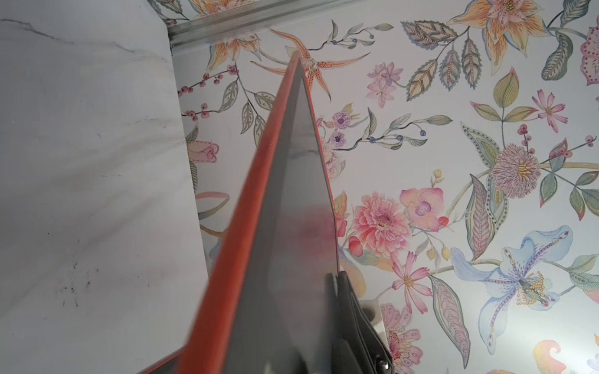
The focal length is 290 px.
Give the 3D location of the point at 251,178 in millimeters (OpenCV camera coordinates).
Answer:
(-13, -2, 80)

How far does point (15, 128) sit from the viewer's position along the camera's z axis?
24.1 cm

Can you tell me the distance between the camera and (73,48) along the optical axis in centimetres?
32.6

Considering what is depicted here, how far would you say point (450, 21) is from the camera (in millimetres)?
630

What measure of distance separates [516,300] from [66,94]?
742 mm

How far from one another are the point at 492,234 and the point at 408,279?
0.185 meters

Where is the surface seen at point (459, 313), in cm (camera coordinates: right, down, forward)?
(30.7, 22.8, 53.9)

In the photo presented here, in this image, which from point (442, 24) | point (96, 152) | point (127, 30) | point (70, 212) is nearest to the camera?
point (70, 212)

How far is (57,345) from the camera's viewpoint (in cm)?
23.1

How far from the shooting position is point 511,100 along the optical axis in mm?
590

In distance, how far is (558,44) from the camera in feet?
1.960

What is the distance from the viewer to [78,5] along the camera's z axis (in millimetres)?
348

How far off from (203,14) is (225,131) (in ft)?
0.782

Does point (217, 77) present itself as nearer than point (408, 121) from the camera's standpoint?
No

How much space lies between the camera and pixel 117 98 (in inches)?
14.96

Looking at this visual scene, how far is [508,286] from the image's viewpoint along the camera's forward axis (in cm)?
53.7

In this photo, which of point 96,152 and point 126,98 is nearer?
point 96,152

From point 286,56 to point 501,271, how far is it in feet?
1.984

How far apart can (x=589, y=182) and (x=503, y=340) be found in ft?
1.107

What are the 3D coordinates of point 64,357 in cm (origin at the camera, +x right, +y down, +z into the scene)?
(-18.4, 12.6, 23.4)

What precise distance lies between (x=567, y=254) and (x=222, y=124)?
0.733 metres

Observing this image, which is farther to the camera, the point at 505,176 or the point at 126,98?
the point at 505,176

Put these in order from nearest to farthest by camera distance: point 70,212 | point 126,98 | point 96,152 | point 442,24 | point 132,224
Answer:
point 70,212, point 96,152, point 132,224, point 126,98, point 442,24
